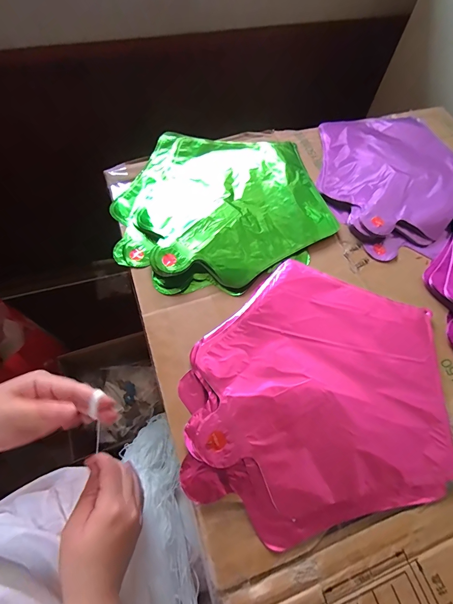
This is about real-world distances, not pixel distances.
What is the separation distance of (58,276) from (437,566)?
1328mm

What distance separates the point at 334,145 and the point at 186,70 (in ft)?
1.371

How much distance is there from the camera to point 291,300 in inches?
13.67

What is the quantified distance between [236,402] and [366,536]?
0.149 m

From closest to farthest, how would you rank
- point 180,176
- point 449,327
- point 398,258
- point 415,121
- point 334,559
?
point 334,559, point 449,327, point 398,258, point 180,176, point 415,121

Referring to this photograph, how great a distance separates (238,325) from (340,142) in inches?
13.57

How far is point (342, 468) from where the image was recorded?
0.273 metres

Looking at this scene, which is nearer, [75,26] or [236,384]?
[236,384]

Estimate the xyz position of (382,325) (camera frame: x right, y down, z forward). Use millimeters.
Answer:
(164, 24, 339)

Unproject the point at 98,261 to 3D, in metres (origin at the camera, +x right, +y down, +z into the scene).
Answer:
(-0.495, -0.159, 1.251)

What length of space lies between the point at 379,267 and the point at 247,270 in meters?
0.161

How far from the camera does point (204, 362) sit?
305 mm

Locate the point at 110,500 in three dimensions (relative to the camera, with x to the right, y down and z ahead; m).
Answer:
(-0.104, 0.177, 0.287)

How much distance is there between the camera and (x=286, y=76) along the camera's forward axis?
76.1 cm

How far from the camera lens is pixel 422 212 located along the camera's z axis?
0.420m

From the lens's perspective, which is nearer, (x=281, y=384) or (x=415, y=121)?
(x=281, y=384)

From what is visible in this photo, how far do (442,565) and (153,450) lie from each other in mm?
312

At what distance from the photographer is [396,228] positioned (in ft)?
1.335

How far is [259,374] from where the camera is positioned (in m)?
0.306

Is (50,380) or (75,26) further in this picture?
(75,26)

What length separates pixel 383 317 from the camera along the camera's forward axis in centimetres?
34.4

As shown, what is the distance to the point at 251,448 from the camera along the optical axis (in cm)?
27.4

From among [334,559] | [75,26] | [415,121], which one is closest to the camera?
[334,559]
